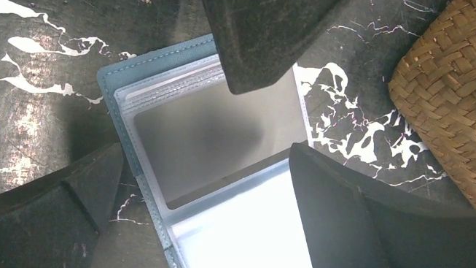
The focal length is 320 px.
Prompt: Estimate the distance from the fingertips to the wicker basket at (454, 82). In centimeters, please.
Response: 14.2cm.

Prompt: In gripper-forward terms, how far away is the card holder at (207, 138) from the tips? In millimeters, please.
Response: Estimated 9mm.

